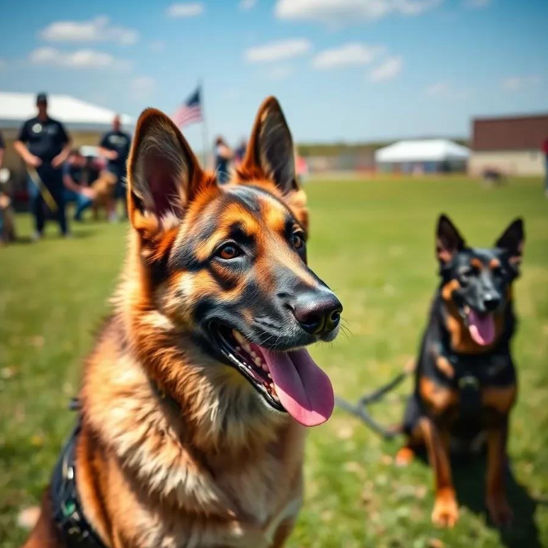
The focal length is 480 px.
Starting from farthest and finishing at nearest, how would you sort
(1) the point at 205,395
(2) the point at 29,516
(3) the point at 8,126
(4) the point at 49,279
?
(3) the point at 8,126 > (4) the point at 49,279 > (2) the point at 29,516 > (1) the point at 205,395

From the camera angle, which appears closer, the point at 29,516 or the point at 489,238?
the point at 29,516

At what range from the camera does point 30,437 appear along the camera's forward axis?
3.96 meters

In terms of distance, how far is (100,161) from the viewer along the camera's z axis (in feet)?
65.6

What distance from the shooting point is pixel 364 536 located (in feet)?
9.74

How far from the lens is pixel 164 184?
83.5 inches

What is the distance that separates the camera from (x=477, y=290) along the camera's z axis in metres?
2.90

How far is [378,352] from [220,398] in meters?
3.92

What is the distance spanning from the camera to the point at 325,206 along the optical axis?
69.9ft

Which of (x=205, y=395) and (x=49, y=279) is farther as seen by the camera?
(x=49, y=279)

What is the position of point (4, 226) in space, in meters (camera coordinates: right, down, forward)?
(-6.72, -1.18, 11.96)

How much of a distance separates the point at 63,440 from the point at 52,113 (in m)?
8.68

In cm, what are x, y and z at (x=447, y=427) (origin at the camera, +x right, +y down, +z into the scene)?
(117, 104, 321)

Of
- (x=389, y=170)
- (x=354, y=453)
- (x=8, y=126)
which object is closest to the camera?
(x=354, y=453)

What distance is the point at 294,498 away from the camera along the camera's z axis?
215 cm

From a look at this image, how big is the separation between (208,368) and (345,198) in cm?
2384

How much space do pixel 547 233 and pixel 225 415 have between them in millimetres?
11907

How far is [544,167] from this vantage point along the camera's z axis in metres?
13.4

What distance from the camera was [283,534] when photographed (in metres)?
2.15

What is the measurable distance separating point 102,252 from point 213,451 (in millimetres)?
10035

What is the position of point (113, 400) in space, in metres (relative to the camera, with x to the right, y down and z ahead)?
(-0.71, 0.56, 2.10)

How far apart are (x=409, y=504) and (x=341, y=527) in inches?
22.0

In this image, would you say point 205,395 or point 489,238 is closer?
point 205,395
